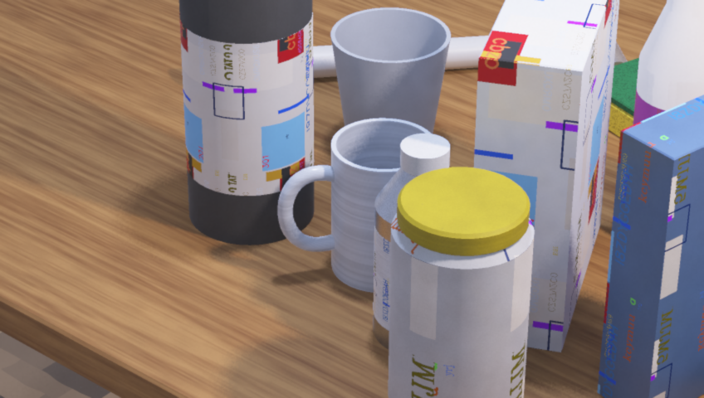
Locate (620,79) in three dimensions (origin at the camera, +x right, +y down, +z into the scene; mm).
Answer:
(203, -91, 1476)

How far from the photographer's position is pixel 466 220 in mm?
1093

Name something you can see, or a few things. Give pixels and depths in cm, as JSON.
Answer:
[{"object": "jar", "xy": [460, 286], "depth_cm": 109.4}]

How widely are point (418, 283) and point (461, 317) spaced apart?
0.03 meters

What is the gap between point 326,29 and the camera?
161.2 centimetres

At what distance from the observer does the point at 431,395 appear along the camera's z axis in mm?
1140

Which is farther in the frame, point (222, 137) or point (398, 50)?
point (398, 50)

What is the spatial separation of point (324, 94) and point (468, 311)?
44.7 cm

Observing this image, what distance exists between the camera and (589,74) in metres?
1.17

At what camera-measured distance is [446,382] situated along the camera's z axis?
44.52 inches

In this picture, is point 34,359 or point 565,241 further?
point 34,359

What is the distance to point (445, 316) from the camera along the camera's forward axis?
1107 mm

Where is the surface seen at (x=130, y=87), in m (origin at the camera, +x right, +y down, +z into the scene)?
(-0.173, -0.087, 1.526)

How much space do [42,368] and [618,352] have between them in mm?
1571

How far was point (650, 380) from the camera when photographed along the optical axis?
1.15m

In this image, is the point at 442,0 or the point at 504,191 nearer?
the point at 504,191

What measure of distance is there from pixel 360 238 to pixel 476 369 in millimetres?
175

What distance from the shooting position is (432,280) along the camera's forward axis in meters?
1.10
